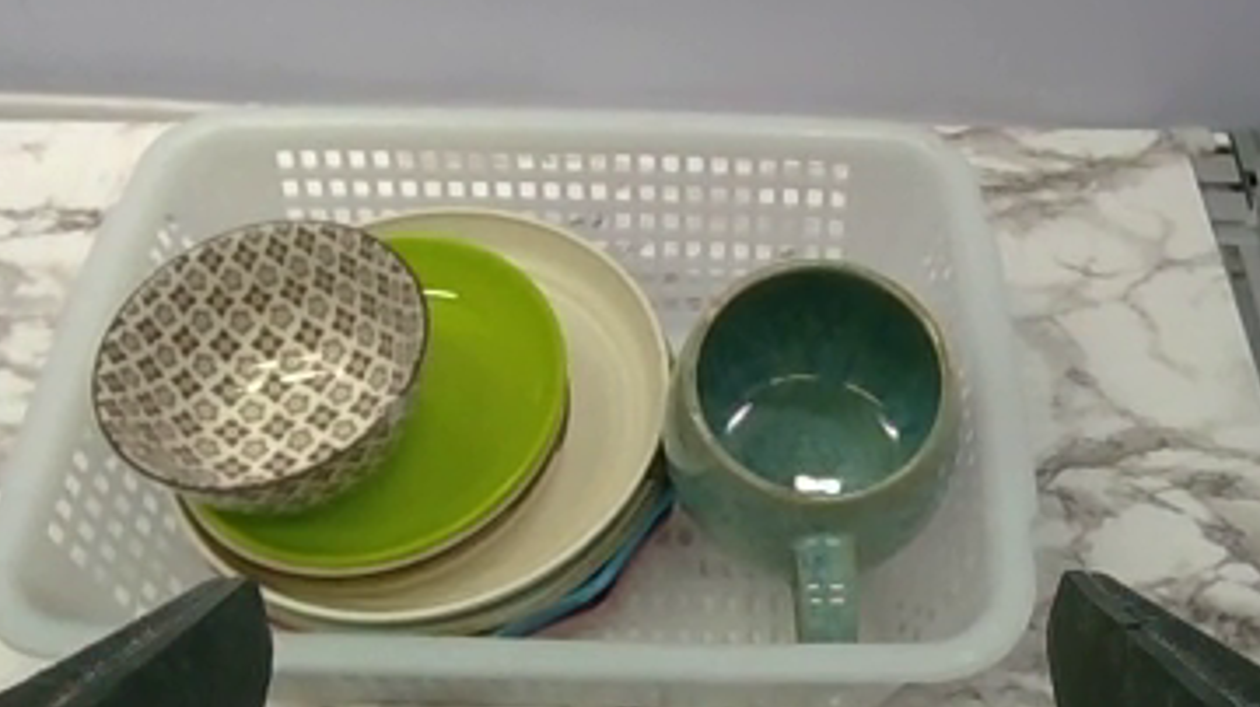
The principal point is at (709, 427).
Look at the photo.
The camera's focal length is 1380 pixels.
Question: Estimate the camera-relative 3D coordinates of the mug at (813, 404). Units: millimeters. Axes: x forward, y right, z up.
Answer: 513, 39, 9

